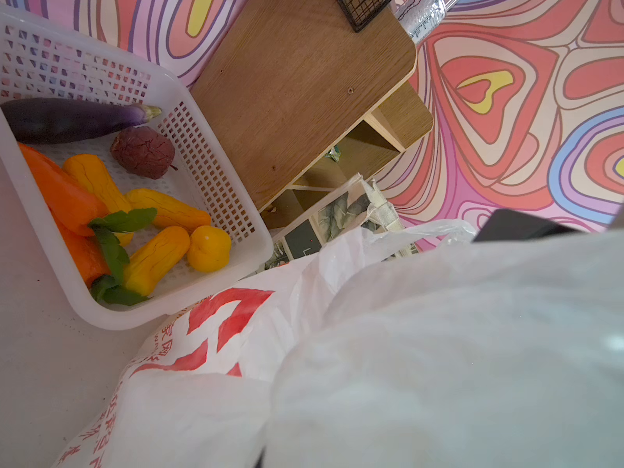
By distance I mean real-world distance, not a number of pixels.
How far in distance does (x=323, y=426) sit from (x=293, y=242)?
41.5cm

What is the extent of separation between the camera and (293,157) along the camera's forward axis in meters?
0.397

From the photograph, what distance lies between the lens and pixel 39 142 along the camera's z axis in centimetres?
30.2

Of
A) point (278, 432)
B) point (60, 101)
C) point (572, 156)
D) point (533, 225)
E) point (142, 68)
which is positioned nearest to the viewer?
point (278, 432)

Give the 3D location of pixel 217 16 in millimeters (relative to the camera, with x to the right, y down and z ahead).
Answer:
(-154, -329, 414)

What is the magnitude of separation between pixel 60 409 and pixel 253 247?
26.5 cm

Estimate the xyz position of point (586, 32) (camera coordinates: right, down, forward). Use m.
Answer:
(0.551, -0.379, 0.544)

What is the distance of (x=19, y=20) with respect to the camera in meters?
0.274

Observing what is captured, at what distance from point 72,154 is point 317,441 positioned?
0.456 meters

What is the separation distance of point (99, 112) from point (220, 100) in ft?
0.592

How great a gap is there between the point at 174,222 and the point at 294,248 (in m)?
0.202

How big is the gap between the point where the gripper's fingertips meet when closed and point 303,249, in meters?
0.376

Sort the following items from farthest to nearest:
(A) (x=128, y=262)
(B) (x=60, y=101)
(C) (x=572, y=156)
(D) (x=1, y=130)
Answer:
1. (C) (x=572, y=156)
2. (B) (x=60, y=101)
3. (A) (x=128, y=262)
4. (D) (x=1, y=130)

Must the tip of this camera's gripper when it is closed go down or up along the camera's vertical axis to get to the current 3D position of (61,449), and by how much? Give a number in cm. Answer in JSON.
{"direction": "down", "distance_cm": 12.5}

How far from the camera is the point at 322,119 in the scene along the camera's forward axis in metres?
0.370

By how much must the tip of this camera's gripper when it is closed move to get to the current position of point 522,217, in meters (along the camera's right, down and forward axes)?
(0.084, -0.056, 0.008)

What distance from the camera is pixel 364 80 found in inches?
13.34

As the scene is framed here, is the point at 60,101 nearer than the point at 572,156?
Yes

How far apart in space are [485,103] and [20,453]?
2.944 feet

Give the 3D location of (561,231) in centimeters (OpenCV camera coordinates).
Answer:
(9.4, -0.1, 10.3)

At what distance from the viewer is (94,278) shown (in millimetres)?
267

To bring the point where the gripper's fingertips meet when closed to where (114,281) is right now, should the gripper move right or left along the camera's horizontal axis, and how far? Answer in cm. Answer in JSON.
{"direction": "left", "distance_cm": 20.4}

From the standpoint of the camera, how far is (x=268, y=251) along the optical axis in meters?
0.407

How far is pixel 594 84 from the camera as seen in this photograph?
0.544m

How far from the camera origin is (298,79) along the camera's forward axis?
381mm

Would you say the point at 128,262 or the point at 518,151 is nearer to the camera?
the point at 128,262

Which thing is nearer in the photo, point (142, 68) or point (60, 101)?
point (60, 101)
